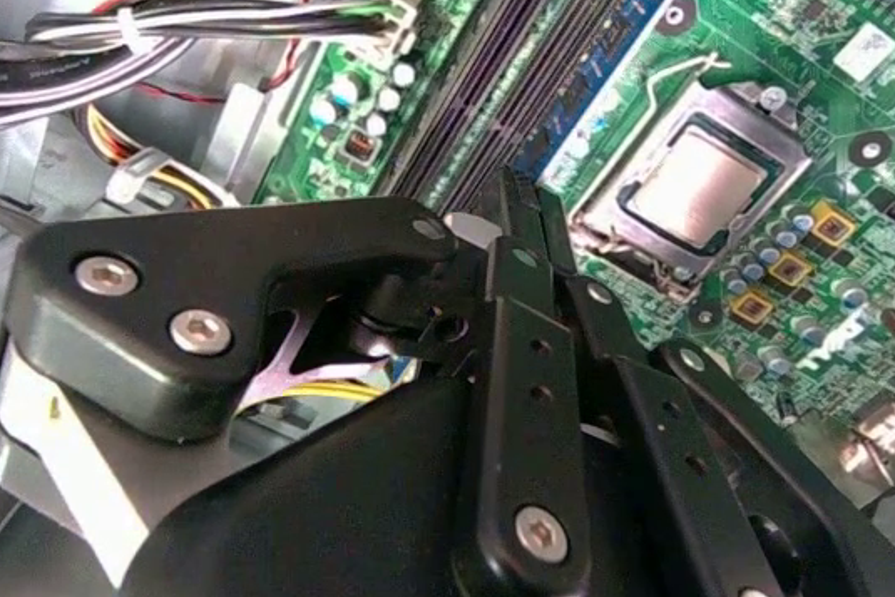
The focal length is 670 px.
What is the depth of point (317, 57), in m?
0.202
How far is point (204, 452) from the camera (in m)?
0.075
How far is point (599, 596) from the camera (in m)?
0.070
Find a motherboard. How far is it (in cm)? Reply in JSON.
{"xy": [743, 61], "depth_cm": 18.9}
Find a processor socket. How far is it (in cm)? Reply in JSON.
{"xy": [668, 211], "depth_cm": 21.0}
